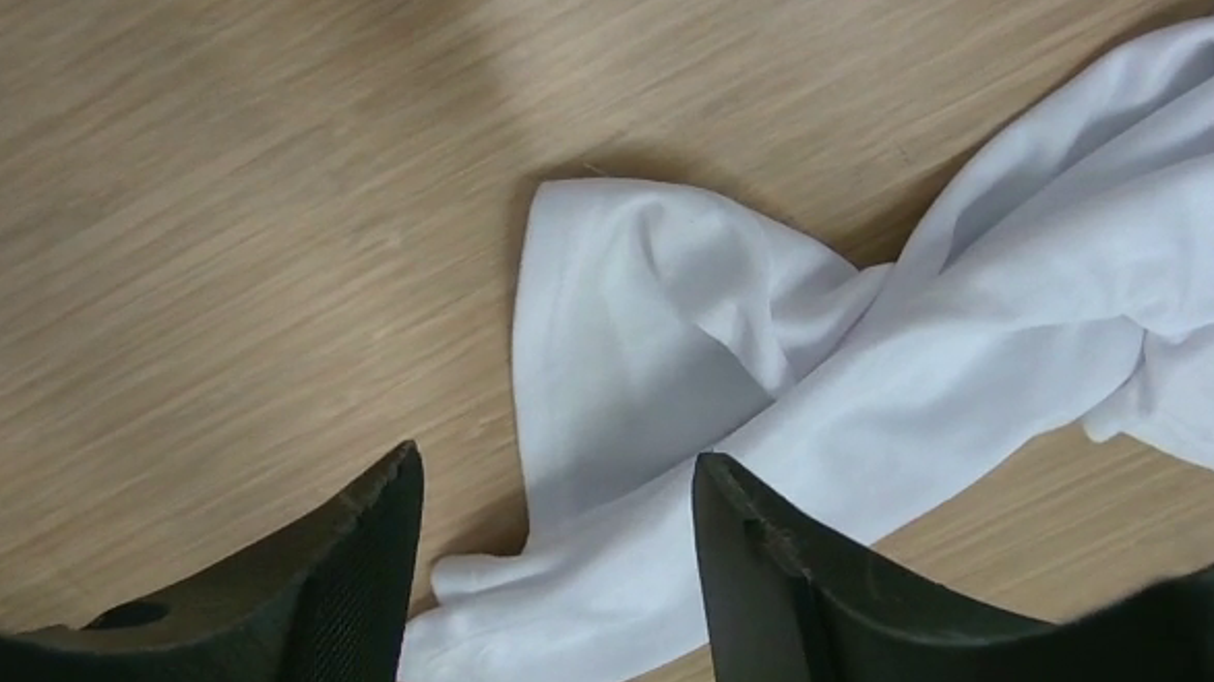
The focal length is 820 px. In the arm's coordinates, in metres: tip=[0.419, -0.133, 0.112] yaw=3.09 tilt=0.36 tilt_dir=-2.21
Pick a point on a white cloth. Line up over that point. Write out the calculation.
White cloth: pixel (1064, 290)
Going straight down, the gripper lands at: (495, 236)
Error right in the image ~ 0.159 m
Error up in the image ~ -0.013 m
Image right, in the arm's axes = (cos(yaw), sin(yaw)) = (cos(3.09), sin(3.09)) = (-0.999, 0.052)
Image up, in the arm's axes = (-sin(yaw), cos(yaw)) = (-0.052, -0.999)
Move = error right * image right + error up * image up = 0.159 * (-0.999, 0.052) + (-0.013) * (-0.052, -0.999) = (-0.158, 0.021) m
New position = tip + move = (0.419, -0.133) + (-0.158, 0.021) = (0.261, -0.112) m
Length of the move = sqrt((-0.158)**2 + 0.021**2) = 0.159 m
Lined up before moving (within 0.02 m)? 0.159 >= 0.02, so no
